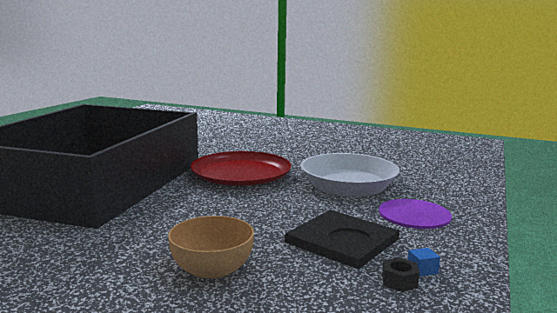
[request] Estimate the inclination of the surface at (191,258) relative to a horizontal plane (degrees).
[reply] ~84 deg
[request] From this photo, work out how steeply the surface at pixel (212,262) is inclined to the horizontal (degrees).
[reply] ~82 deg
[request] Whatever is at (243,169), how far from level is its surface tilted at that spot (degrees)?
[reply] ~0 deg
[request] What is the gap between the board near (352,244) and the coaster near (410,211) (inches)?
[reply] ~1.4 inches
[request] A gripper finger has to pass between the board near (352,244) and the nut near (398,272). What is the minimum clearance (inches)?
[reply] ~1.0 inches
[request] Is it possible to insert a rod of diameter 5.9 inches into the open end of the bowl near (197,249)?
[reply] No
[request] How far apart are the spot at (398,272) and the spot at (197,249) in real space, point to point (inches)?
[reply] ~8.1 inches
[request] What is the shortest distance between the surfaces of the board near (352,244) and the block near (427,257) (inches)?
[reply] ~1.4 inches
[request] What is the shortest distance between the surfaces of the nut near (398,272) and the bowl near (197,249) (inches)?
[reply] ~5.1 inches
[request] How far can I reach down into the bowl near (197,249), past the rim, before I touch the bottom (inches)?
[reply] ~1.3 inches
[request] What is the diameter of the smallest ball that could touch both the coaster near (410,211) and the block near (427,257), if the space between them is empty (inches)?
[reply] ~3.5 inches
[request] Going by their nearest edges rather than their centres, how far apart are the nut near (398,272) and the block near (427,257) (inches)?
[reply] ~0.2 inches
